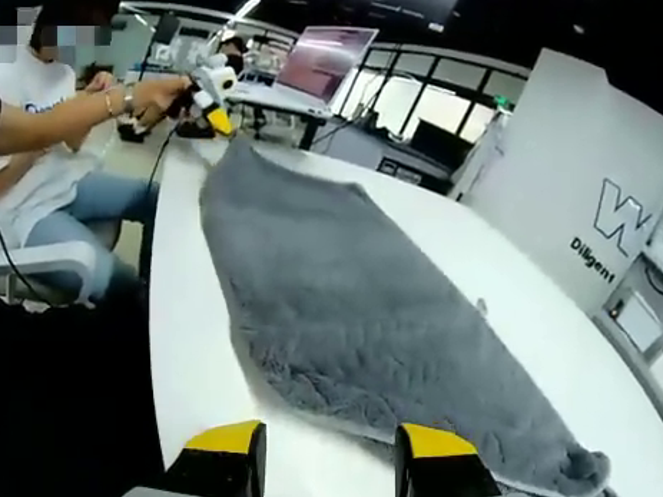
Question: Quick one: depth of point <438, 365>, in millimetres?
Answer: 250 millimetres

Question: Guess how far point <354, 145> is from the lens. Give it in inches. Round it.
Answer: 102 inches

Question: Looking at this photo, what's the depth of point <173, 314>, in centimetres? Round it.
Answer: 20 centimetres

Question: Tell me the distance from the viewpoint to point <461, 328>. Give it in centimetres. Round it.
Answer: 32 centimetres

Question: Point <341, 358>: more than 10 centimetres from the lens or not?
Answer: yes

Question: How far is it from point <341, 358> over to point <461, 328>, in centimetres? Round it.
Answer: 18 centimetres

